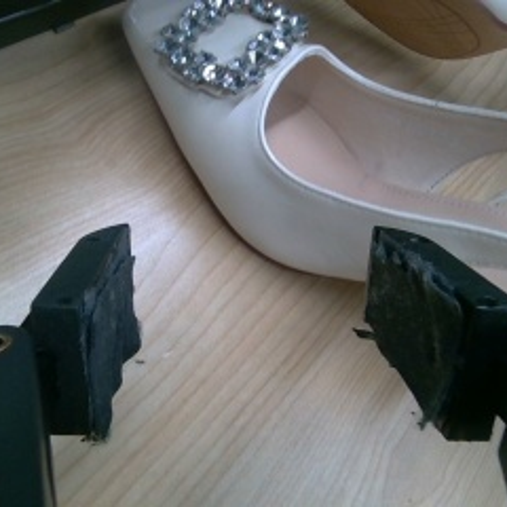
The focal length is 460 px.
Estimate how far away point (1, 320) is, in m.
0.141
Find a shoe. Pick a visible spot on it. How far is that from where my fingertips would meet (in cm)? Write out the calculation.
Where the fingertips would meet: pixel (246, 279), depth ≈ 11.2 cm
Shoe: pixel (322, 153), depth ≈ 20.4 cm
Forward = object depth - fingertip depth = 20.4 - 11.2 = 9.2 cm
Right of the fingertips ≈ 4.3 cm
Down from the fingertips ≈ -5.1 cm
Distance = √(forward² + right² + down²) = √(9.2² + 4.3² + (-5.1)²) = 11.4 cm
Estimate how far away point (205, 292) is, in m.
0.169
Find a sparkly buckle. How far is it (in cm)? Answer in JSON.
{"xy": [231, 79], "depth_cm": 15.8}
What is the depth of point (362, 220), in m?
0.146
